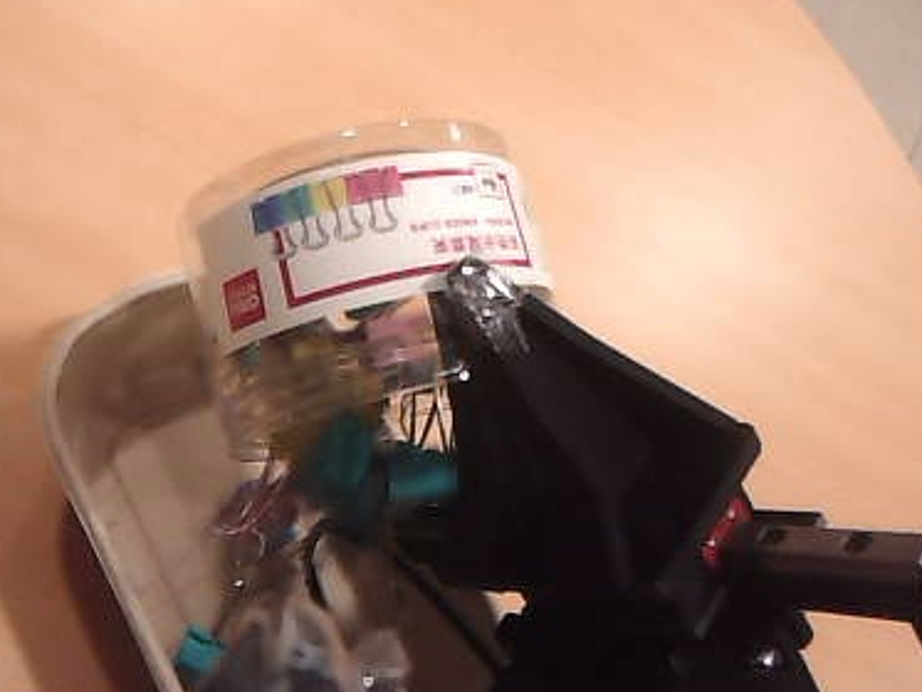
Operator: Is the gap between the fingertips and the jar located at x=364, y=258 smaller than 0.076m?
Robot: no
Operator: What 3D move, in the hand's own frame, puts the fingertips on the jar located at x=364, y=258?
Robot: 0.004m right / 0.066m down / 0.172m forward
